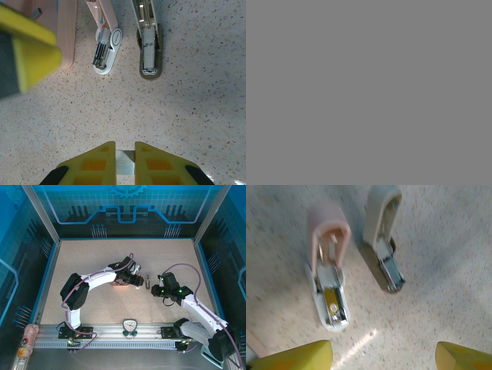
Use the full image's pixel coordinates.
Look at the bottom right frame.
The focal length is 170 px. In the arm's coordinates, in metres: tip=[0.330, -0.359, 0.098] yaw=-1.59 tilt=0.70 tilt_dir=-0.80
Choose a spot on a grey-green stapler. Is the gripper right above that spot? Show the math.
Grey-green stapler: pixel (383, 245)
Going straight down, the gripper lands at: (346, 326)
Gap right in the picture ≈ 0.036 m
Gap up in the picture ≈ 0.076 m
Picture right, in the arm's axes = (cos(yaw), sin(yaw)) = (cos(-1.59), sin(-1.59)) = (-0.019, -1.000)
Picture up, in the arm's axes = (-sin(yaw), cos(yaw)) = (1.000, -0.019)
Move = gap right × picture right + gap up × picture up = 0.036 × (-0.019, -1.000) + 0.076 × (1.000, -0.019) = (0.075, -0.037) m
New position = tip + move = (0.330, -0.359) + (0.075, -0.037) = (0.405, -0.396) m
Distance to move = √(0.075² + (-0.037)²) = 0.084 m
Lined up (within 0.02 m)? 0.084 ≥ 0.02, so no
